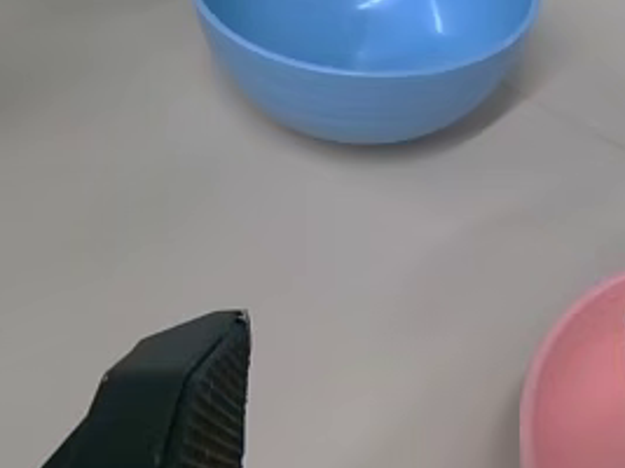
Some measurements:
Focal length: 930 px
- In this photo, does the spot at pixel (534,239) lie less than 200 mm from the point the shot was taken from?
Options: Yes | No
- No
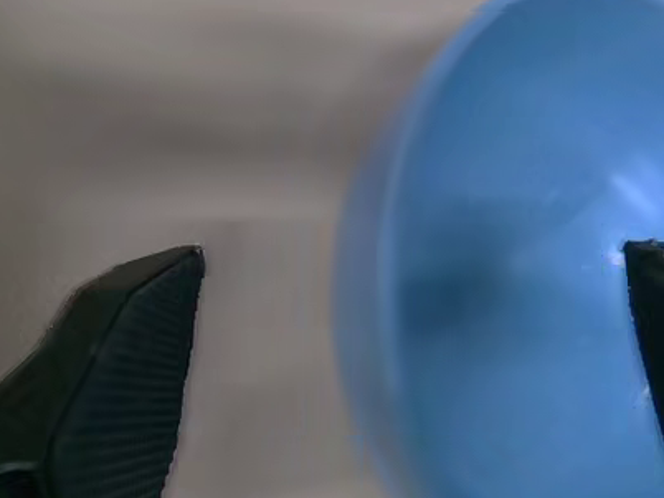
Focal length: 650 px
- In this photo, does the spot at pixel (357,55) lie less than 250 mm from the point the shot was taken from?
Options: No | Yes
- Yes
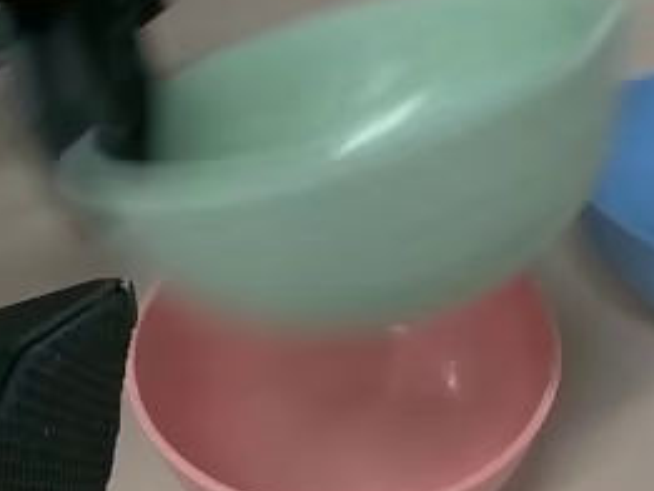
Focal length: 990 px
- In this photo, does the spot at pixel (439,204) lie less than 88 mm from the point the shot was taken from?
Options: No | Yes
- No
